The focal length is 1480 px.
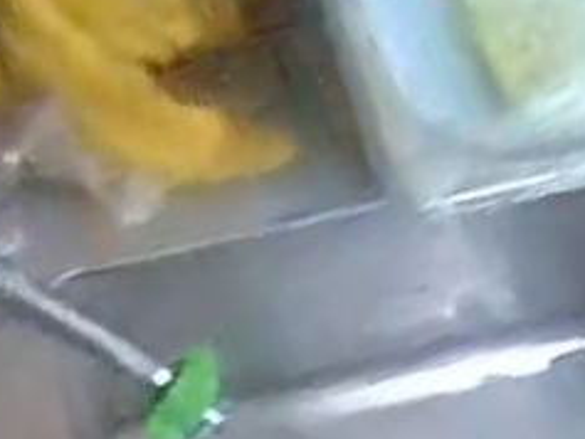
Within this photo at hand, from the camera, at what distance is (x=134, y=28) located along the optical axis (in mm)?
554

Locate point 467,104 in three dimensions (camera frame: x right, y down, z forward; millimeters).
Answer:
(60, -40, 514)

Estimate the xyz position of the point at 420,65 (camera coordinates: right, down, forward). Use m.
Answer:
(0.045, -0.054, 0.523)

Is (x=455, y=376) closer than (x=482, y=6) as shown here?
No

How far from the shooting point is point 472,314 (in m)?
0.897

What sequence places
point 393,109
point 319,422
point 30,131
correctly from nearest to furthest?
1. point 393,109
2. point 30,131
3. point 319,422

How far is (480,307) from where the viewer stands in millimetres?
901

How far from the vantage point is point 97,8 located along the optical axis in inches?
21.58

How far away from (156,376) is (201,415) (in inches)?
0.91

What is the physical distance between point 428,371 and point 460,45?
384 mm

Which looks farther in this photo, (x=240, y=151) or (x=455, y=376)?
(x=455, y=376)

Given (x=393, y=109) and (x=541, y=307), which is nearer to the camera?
(x=393, y=109)

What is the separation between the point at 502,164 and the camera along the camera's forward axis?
48.2 cm

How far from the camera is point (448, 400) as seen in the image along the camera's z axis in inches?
33.47

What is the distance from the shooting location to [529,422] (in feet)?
2.778

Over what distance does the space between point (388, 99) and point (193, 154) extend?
0.095m

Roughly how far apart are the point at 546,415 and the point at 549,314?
9.1 centimetres

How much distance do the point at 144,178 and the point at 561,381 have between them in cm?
37.6

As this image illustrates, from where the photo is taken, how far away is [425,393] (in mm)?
861

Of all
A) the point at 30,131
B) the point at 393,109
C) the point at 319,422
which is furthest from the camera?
the point at 319,422

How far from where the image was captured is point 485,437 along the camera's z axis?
847 mm

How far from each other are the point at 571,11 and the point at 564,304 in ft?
1.374

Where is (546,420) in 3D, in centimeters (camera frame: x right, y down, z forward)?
(14.2, 11.3, 84.7)
